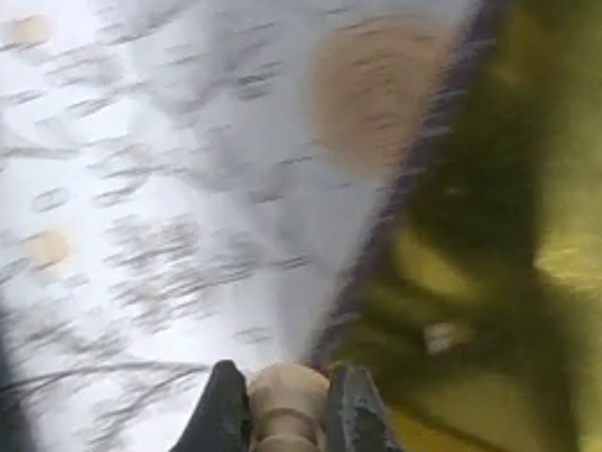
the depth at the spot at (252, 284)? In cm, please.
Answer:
25.1 centimeters.
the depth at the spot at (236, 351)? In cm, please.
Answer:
25.5 centimeters.
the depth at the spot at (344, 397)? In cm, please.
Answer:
12.3 centimeters.
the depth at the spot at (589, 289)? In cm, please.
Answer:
23.8 centimeters.
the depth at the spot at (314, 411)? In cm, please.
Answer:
11.8 centimeters.
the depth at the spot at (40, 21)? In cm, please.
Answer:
24.3 centimeters.
